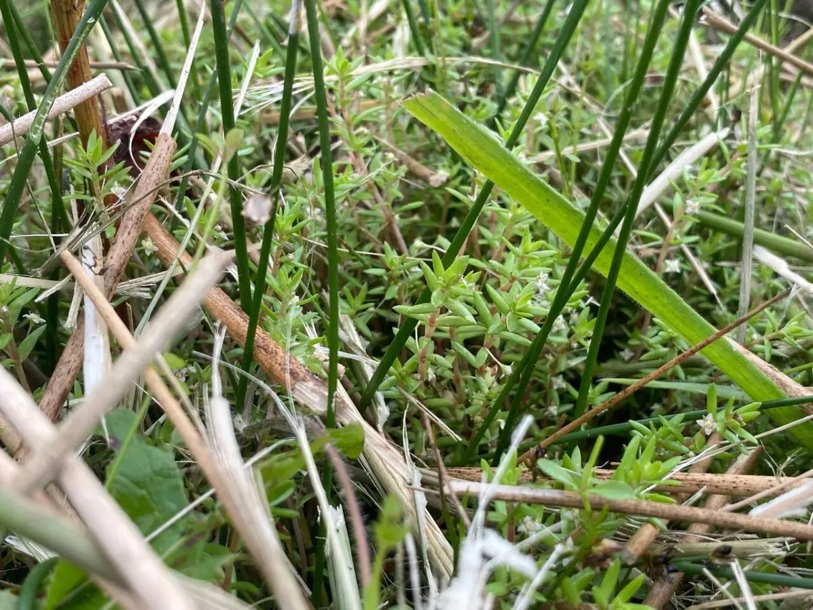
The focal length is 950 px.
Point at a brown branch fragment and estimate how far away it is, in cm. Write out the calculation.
Pixel: (643, 381)
Opposite edges: (519, 459), (785, 291)
Span in the image = √((785 − 519)² + (459 − 291)²) = 315 px
Actual span ≈ 6.4 cm
Depth = focal length × actual span / span in the image = 950 × 6.4 / 315 = 19.3 cm
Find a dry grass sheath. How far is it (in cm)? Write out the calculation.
Pixel: (313, 395)
Opposite edges: (147, 217), (452, 571)
Span in the image = √((452 − 147)² + (571 − 217)²) = 467 px
Actual span ≈ 9.4 cm
Depth = focal length × actual span / span in the image = 950 × 9.4 / 467 = 19.1 cm
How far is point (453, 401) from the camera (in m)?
0.21
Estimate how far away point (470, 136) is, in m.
0.20
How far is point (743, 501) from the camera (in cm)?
18.8
